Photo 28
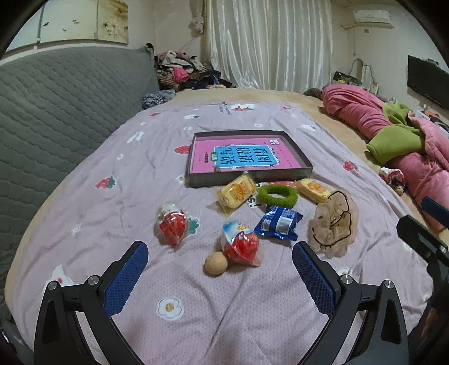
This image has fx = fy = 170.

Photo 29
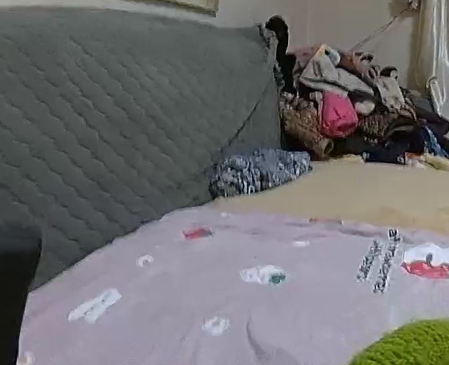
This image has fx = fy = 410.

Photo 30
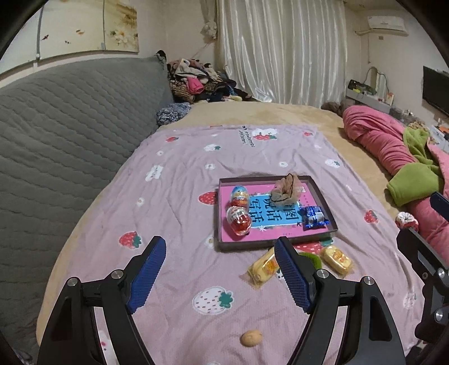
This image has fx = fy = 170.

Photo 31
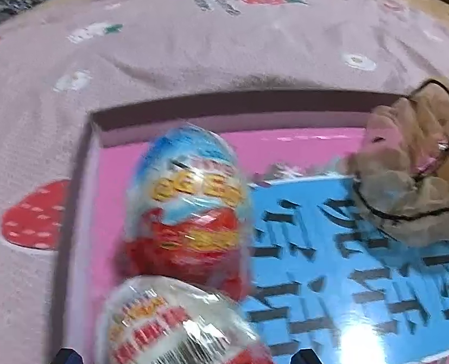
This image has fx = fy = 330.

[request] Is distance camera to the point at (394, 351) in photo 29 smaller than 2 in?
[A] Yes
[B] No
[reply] B
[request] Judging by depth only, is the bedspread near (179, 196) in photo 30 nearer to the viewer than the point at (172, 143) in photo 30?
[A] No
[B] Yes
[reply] B
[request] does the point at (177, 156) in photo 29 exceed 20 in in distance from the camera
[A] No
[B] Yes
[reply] B
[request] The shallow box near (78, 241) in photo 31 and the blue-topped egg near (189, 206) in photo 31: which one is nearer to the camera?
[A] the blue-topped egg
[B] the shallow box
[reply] A
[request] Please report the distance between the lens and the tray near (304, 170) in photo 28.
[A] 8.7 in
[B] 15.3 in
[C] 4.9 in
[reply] B
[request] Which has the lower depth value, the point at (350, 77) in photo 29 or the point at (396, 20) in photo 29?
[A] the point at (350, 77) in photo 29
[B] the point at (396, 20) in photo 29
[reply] A
